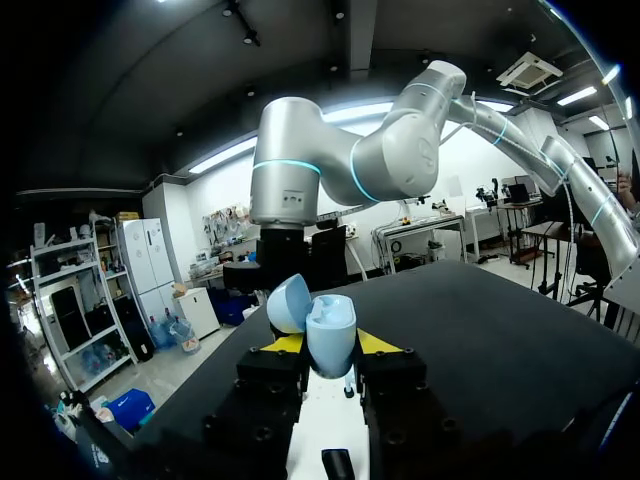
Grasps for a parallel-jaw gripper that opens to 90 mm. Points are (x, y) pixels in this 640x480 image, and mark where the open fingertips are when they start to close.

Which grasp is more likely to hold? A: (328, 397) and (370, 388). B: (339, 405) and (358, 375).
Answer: A

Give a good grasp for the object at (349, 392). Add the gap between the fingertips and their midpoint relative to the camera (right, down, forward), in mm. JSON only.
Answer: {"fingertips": [[326, 388], [373, 391]], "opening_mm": 61, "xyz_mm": [17, 167, 215]}

